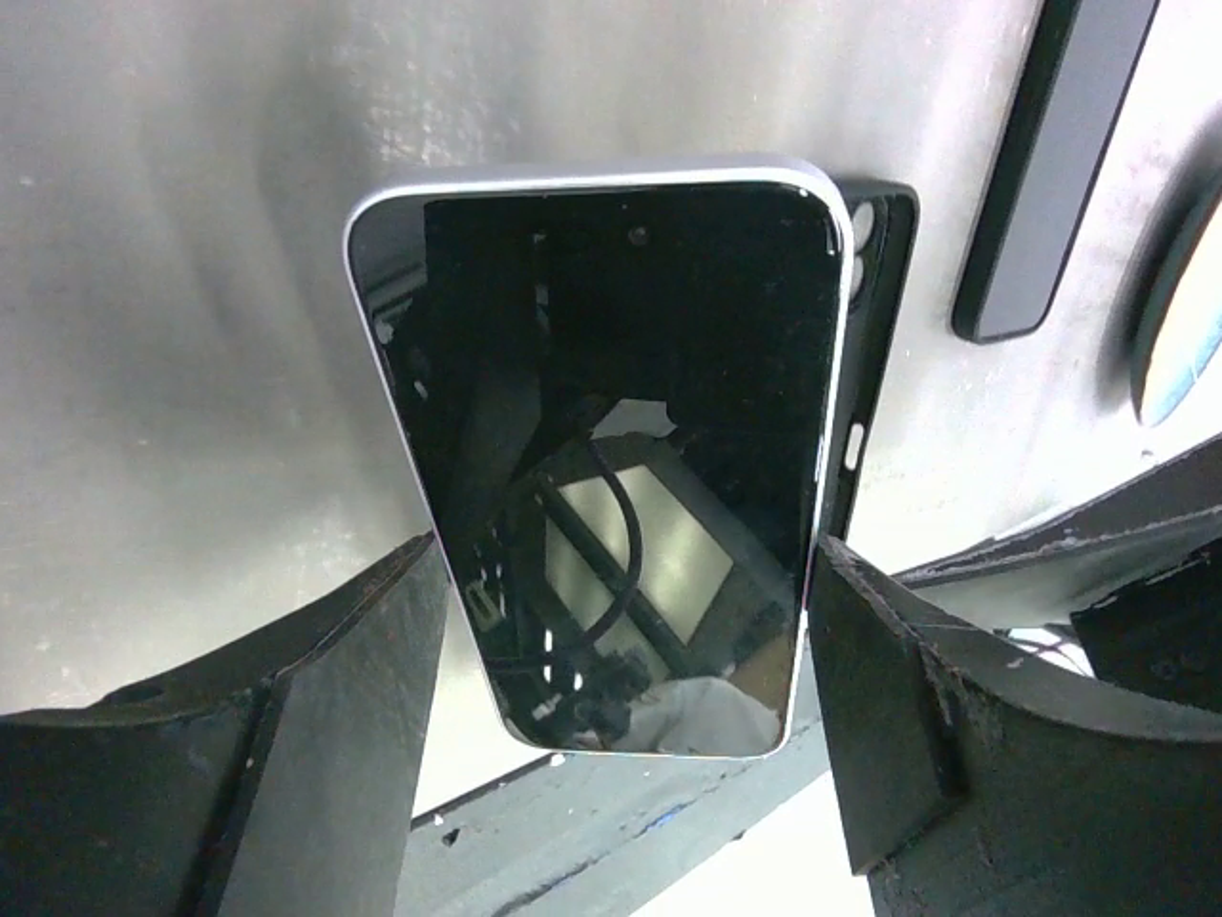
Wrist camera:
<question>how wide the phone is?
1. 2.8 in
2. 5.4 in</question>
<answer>1.</answer>
